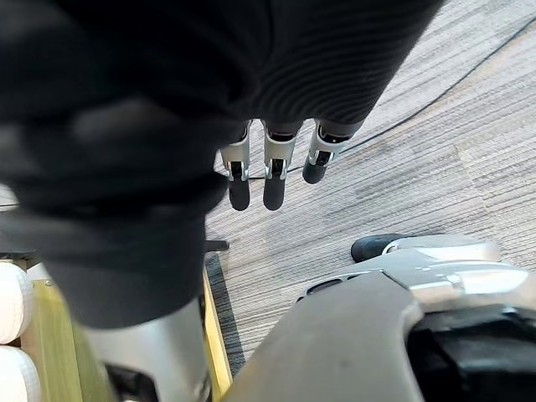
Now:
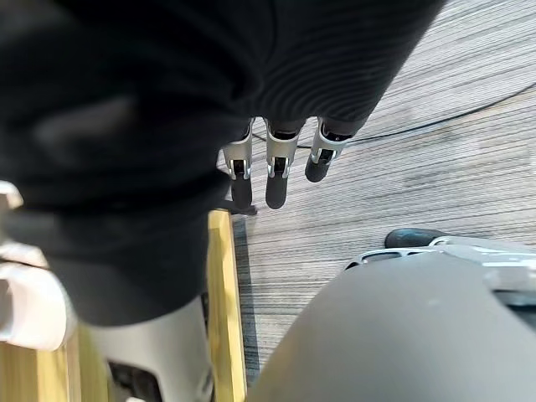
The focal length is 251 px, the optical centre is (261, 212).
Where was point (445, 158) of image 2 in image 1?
[386, 168]
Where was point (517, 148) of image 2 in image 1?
[445, 148]
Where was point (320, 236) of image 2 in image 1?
[292, 258]
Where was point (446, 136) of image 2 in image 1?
[382, 148]
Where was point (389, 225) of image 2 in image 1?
[351, 236]
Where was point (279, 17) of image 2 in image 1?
on the gripper
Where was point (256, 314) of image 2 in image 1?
[245, 351]
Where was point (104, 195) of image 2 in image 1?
on the gripper
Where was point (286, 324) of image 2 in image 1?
hidden
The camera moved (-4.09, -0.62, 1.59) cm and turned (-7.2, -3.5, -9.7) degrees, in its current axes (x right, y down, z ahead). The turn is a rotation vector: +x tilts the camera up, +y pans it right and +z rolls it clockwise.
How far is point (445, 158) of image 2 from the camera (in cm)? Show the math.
Match in image 1: (386, 168)
Lens distortion: small
Without the rotation = (386, 168) rotated by (7.2, 3.5, 9.7) degrees = (418, 157)
Disparity in x = 418 - 445 = -27 px
Pixels from centre = 418 - 261 = 157 px
Depth = (focal length * move right - pixels from centre * move ahead) / disparity = (251 * (-4.09) - 157 * 1.59) / (-27) = (-1026.59 - 249.63) / (-27) = -1276.22 / (-27) = 47.3 cm
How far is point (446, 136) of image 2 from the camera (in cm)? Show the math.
Match in image 1: (382, 148)
Lens distortion: small
Without the rotation = (382, 148) rotated by (7.2, 3.5, 9.7) degrees = (419, 135)
Disparity in x = 419 - 446 = -27 px
Pixels from centre = 419 - 261 = 158 px
Depth = (focal length * move right - pixels from centre * move ahead) / disparity = (251 * (-4.09) - 158 * 1.59) / (-27) = (-1026.59 - 251.22) / (-27) = -1277.81 / (-27) = 47.3 cm
